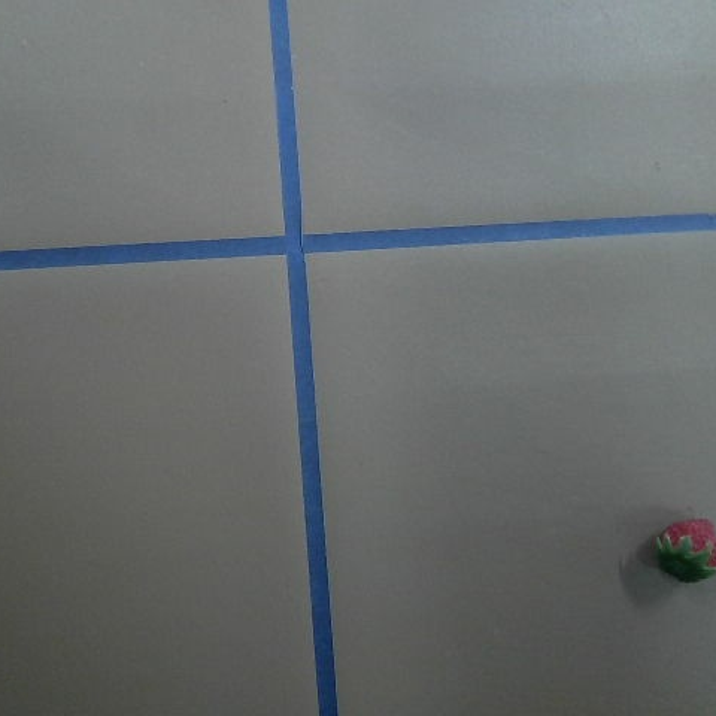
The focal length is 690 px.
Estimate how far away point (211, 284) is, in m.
0.36
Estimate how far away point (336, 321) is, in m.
0.37
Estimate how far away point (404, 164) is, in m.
0.37
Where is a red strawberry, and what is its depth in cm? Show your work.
Position in the image: (689, 551)
Opposite edges: (685, 522), (694, 581)
Size in pixels = sqrt((694 - 685)^2 + (581 - 522)^2) = 60 px
Actual size: about 2.9 cm
Depth = focal length * actual size / size in pixels = 690 * 2.9 / 60 = 33.4 cm
